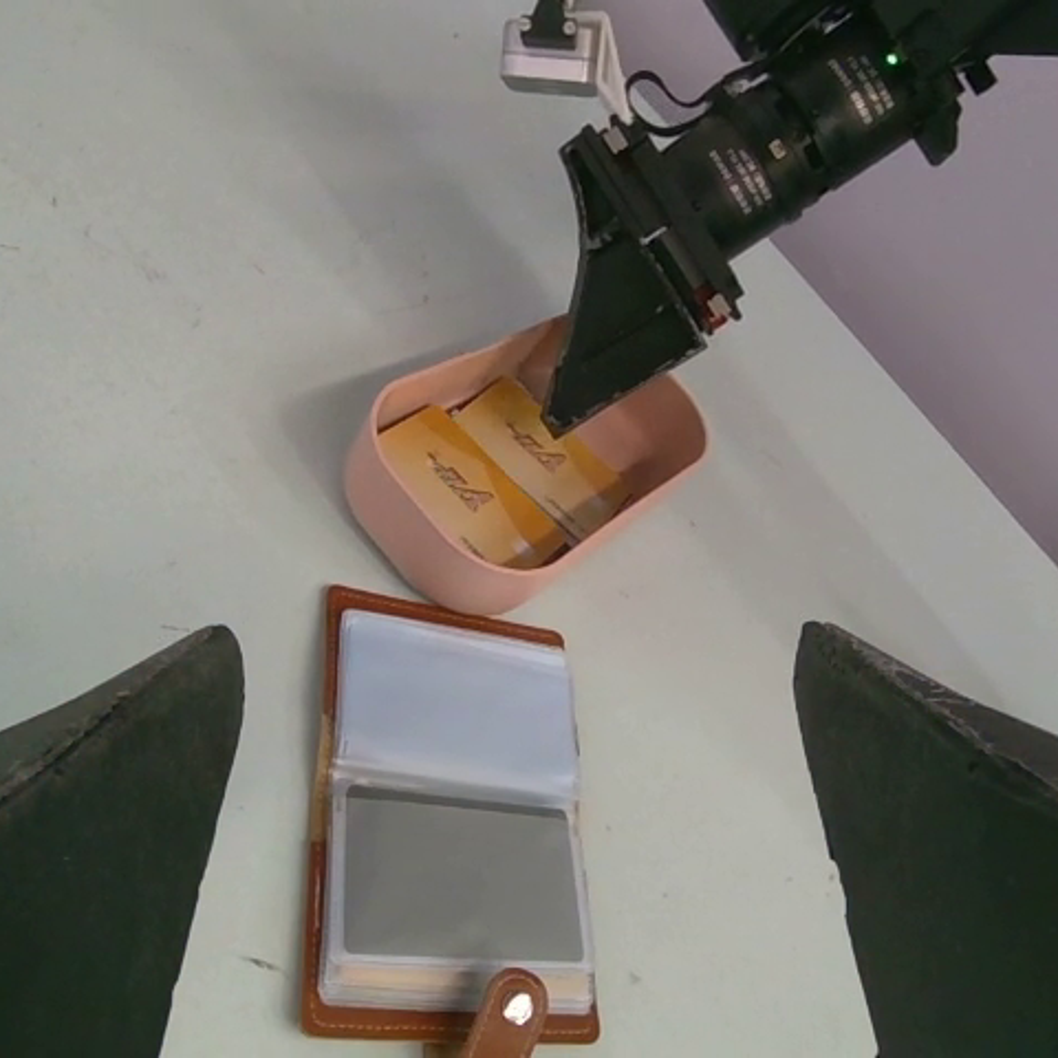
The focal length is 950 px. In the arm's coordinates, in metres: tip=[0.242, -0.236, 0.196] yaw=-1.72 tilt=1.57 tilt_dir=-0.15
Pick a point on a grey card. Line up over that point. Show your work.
Grey card: at (461, 882)
Going straight down, the gripper lands at: (220, 956)
Gap right in the image ≈ 0.071 m
Gap up in the image ≈ 0.030 m
Image right, in the arm's axes = (cos(yaw), sin(yaw)) = (cos(-1.72), sin(-1.72)) = (-0.149, -0.989)
Image up, in the arm's axes = (-sin(yaw), cos(yaw)) = (0.989, -0.149)
Move = gap right × image right + gap up × image up = 0.071 × (-0.149, -0.989) + 0.030 × (0.989, -0.149) = (0.019, -0.075) m
New position = tip + move = (0.242, -0.236) + (0.019, -0.075) = (0.261, -0.311) m
Length of the move = √(0.019² + (-0.075)²) = 0.077 m
Lined up already (within 0.02 m)? 0.077 ≥ 0.02, so no
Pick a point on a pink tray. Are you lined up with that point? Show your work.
Pink tray: at (642, 435)
Going straight down, the gripper lands at: (220, 956)
Gap right in the image ≈ 0.154 m
Gap up in the image ≈ 0.265 m
Image right, in the arm's axes = (cos(yaw), sin(yaw)) = (cos(-1.72), sin(-1.72)) = (-0.149, -0.989)
Image up, in the arm's axes = (-sin(yaw), cos(yaw)) = (0.989, -0.149)
Move = gap right × image right + gap up × image up = 0.154 × (-0.149, -0.989) + 0.265 × (0.989, -0.149) = (0.239, -0.192) m
New position = tip + move = (0.242, -0.236) + (0.239, -0.192) = (0.481, -0.428) m
Length of the move = √(0.239² + (-0.192)²) = 0.307 m
Lined up (within 0.02 m)? 0.307 ≥ 0.02, so no
